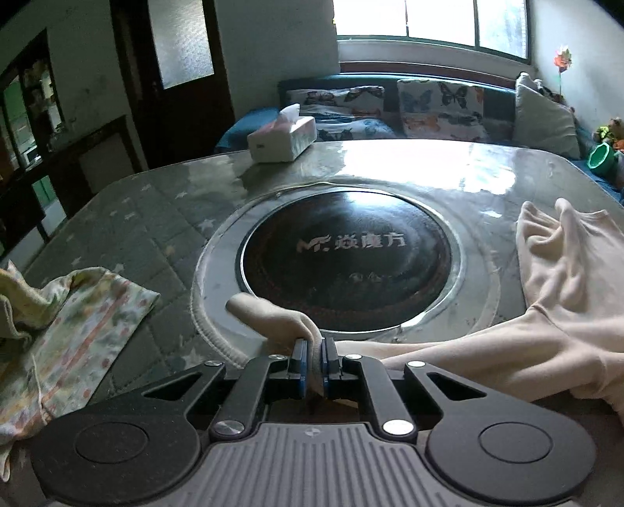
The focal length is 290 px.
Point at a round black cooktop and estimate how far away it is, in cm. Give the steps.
Position in the image: (354, 259)
Endpoints: (241, 260), (451, 260)
Apparent span = 451 - 241 = 210 px
Actual span ~ 21.2 cm
Depth = focal length * actual span / apparent span = 290 * 21.2 / 210 = 29.3 cm
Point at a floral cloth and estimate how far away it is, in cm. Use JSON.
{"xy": [89, 310], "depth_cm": 24.1}
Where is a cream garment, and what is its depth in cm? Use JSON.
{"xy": [562, 293], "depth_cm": 19.0}
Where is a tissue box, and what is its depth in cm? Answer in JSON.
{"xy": [272, 143], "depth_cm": 45.5}
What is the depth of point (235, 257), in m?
0.299
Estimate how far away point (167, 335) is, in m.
0.223
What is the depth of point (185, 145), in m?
2.065
